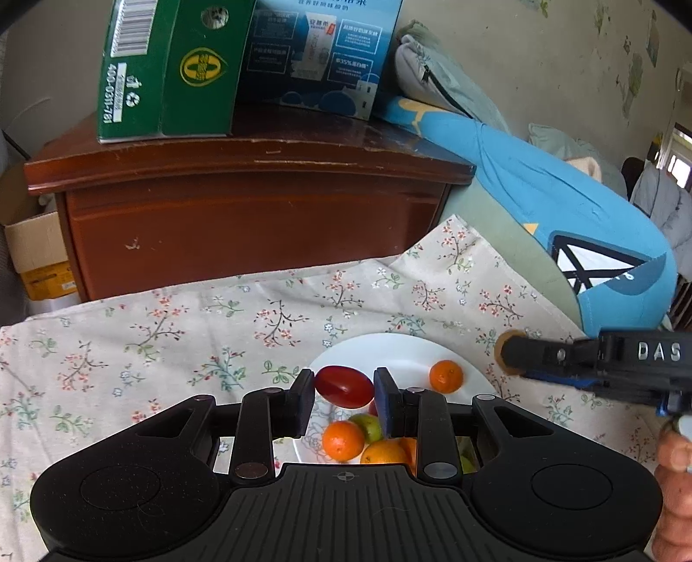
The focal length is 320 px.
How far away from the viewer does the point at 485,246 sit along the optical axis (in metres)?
0.385

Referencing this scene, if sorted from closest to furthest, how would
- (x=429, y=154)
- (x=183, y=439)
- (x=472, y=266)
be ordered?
(x=183, y=439) → (x=429, y=154) → (x=472, y=266)

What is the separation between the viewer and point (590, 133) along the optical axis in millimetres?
1003

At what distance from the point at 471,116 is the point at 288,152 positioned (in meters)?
0.324

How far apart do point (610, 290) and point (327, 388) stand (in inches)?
11.93

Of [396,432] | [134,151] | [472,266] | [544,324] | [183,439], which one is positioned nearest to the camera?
[183,439]

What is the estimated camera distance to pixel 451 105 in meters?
0.406

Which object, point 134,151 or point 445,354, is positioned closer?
point 134,151

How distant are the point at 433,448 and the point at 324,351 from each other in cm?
24.1

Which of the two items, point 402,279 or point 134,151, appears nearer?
point 134,151

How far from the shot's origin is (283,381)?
26.9cm

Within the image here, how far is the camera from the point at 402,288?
400mm

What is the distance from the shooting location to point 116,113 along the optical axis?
16.6 cm

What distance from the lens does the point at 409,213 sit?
39.7cm

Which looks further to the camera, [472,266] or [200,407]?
[472,266]

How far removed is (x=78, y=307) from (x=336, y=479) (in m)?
0.335

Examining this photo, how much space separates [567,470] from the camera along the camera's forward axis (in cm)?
5.1

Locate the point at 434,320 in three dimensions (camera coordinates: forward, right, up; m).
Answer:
(0.375, 0.105, -0.026)

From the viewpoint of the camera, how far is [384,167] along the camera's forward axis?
31.3cm

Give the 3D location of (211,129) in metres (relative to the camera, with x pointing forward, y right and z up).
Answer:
(0.212, -0.106, 0.133)

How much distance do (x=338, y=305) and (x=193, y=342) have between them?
161 millimetres

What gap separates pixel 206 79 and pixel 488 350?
0.398 meters

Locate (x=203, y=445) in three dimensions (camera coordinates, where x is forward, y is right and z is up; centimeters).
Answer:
(7.4, -3.8, -3.9)
